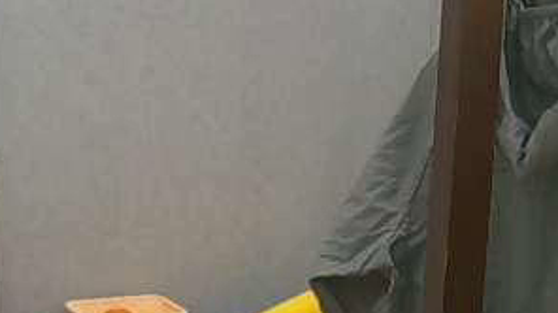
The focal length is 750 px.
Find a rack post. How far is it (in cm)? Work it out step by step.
Pixel: (468, 242)
Edges: (438, 97), (497, 101)
Span in pixels = sqrt((497 - 438)^2 + (101 - 97)^2) = 59 px
True span: about 4.5 cm
Distance = focal length * true span / span in pixels = 750 * 4.5 / 59 = 57.2 cm
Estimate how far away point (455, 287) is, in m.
0.586
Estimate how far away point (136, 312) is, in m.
2.010
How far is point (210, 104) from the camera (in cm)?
218.8
